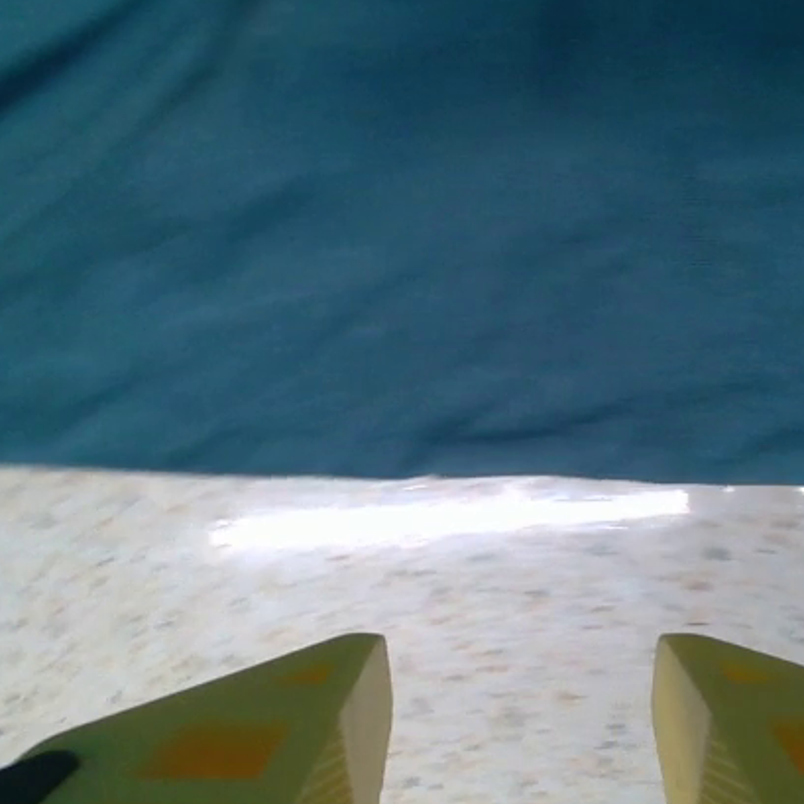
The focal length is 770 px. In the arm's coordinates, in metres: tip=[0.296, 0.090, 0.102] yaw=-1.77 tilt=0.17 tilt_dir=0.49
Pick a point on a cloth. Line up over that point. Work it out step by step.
Cloth: pixel (732, 195)
Going straight down, the gripper lands at: (560, 407)
Error right in the picture ≈ 0.035 m
Error up in the picture ≈ 0.048 m
Picture right, in the arm's axes = (cos(yaw), sin(yaw)) = (cos(-1.77), sin(-1.77)) = (-0.198, -0.980)
Picture up, in the arm's axes = (-sin(yaw), cos(yaw)) = (0.980, -0.198)
Move = error right × picture right + error up × picture up = 0.035 × (-0.198, -0.980) + 0.048 × (0.980, -0.198) = (0.040, -0.044) m
New position = tip + move = (0.296, 0.090) + (0.040, -0.044) = (0.336, 0.046) m
Distance to move = √(0.040² + (-0.044)²) = 0.059 m
Lined up before the move (within 0.02 m)? 0.059 ≥ 0.02, so no
